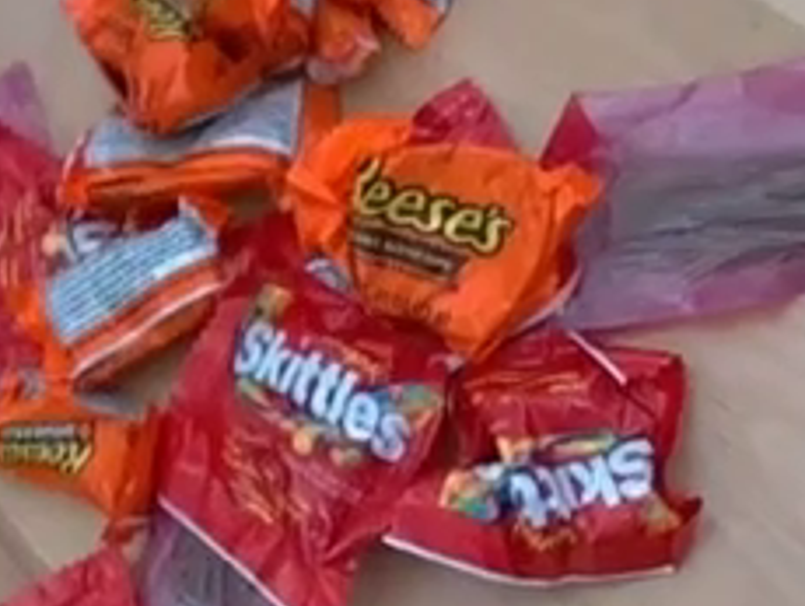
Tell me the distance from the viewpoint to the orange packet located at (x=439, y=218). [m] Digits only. 0.261
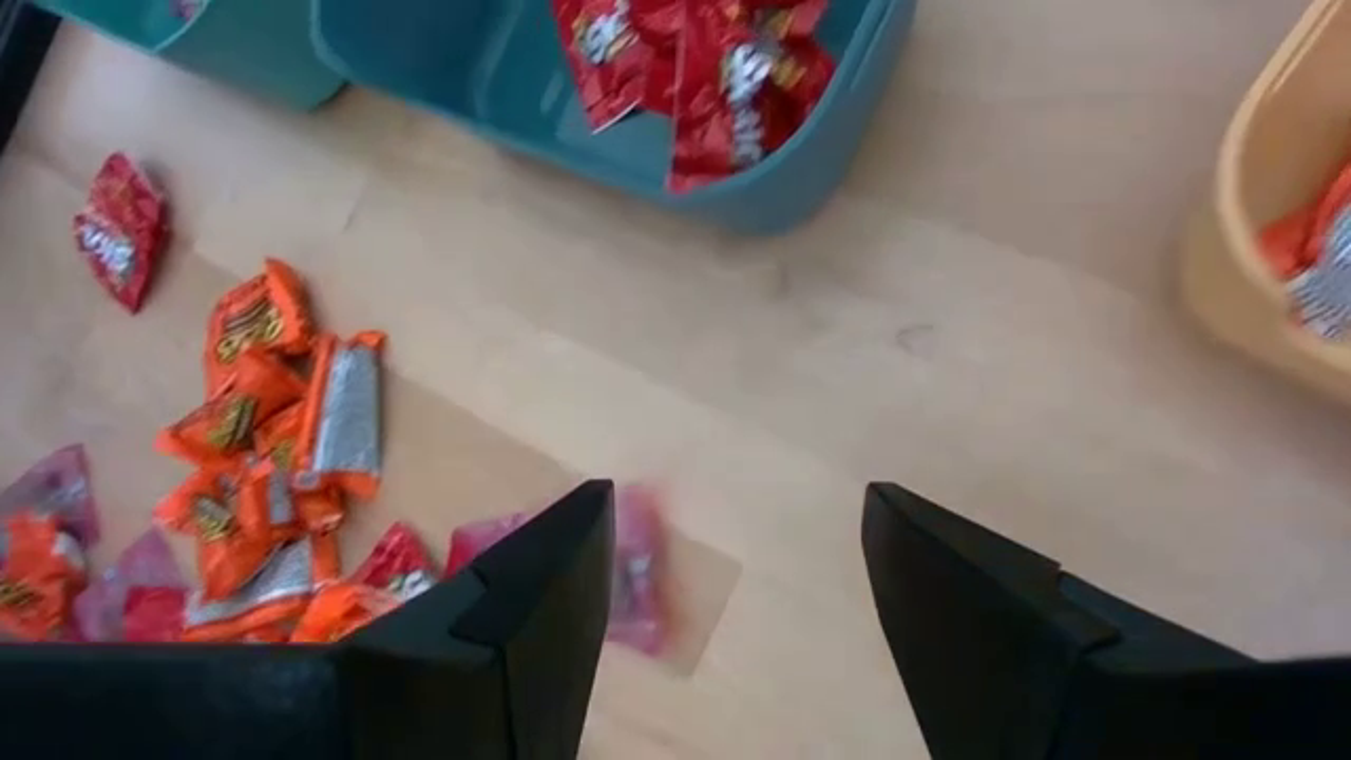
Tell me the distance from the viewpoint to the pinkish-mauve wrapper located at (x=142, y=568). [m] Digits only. 0.350
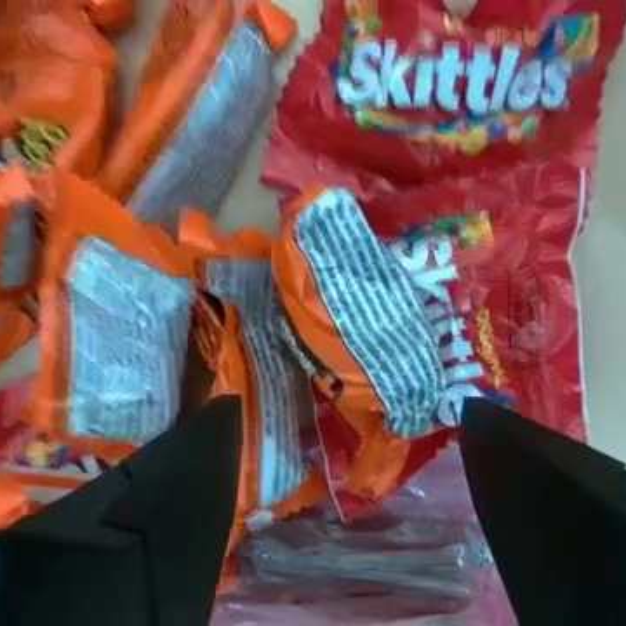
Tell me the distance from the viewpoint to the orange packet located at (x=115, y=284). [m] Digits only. 0.116
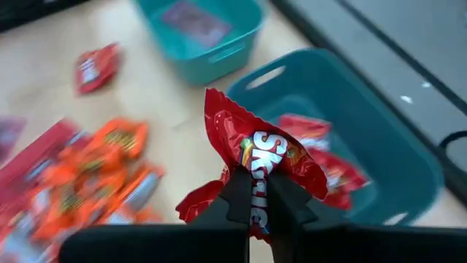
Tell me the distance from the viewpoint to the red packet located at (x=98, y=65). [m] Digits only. 0.349
